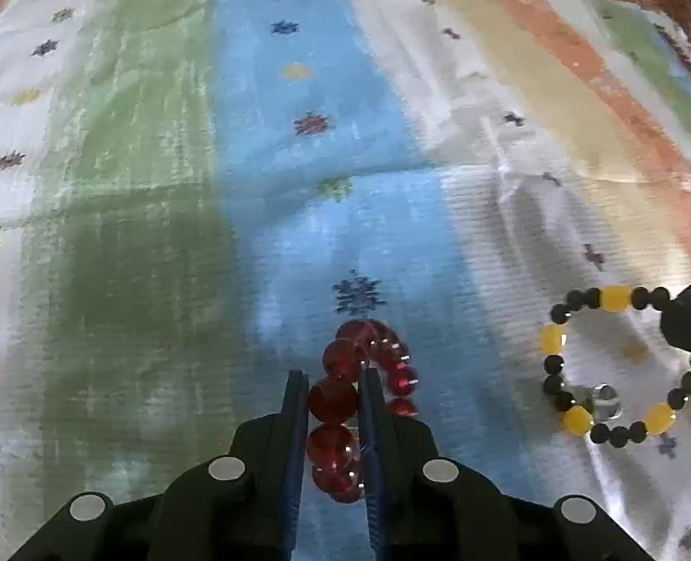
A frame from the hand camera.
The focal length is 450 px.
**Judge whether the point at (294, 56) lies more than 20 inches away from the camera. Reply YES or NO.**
NO

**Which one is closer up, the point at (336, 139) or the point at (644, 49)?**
the point at (336, 139)

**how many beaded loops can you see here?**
there are two beaded loops.

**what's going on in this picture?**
a black gripper is reaching for a string of red beads on a striped cloth, with a black and yellow beaded loop off to the right.

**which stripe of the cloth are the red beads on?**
the blue stripe

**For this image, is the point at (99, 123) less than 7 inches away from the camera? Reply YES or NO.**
NO

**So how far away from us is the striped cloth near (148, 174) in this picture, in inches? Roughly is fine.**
9 inches

